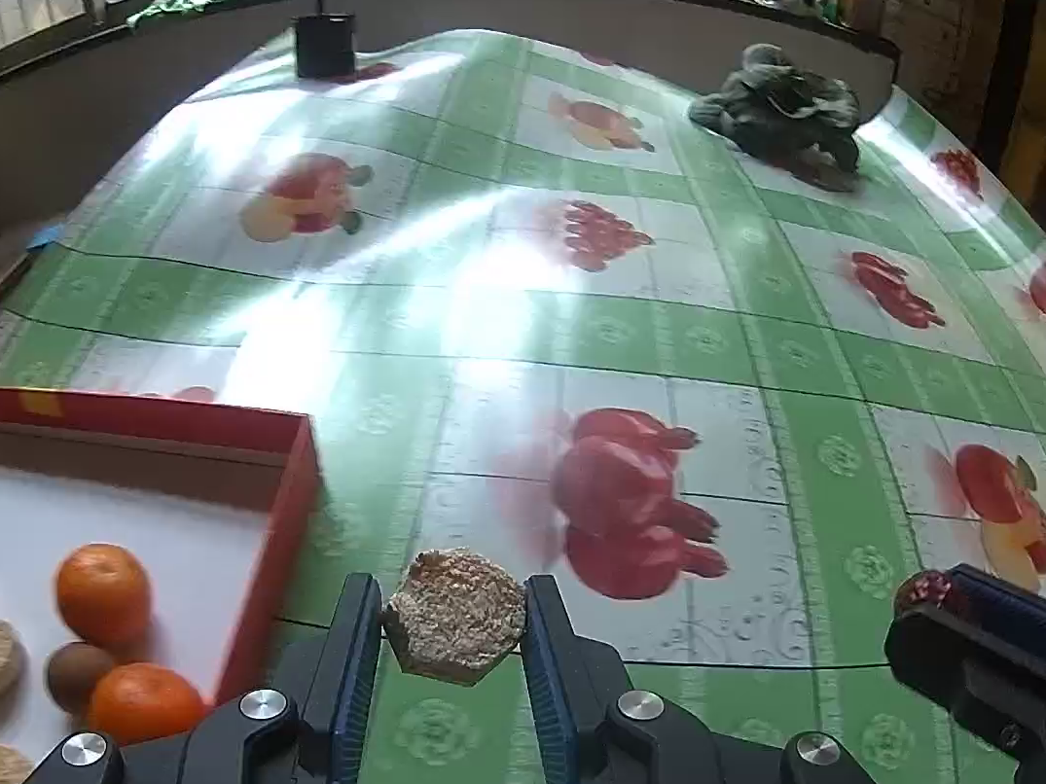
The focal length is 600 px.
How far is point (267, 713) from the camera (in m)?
0.077
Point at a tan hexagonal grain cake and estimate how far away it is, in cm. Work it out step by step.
Position in the image: (455, 616)
Opposite edges: (439, 680), (471, 551)
Size in pixels = sqrt((471 - 439)^2 + (680 - 551)^2) = 133 px
True size: about 2.6 cm
Distance = focal length * true size / size in pixels = 600 * 2.6 / 133 = 11.7 cm
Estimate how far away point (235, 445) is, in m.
0.223
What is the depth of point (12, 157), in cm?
124.0
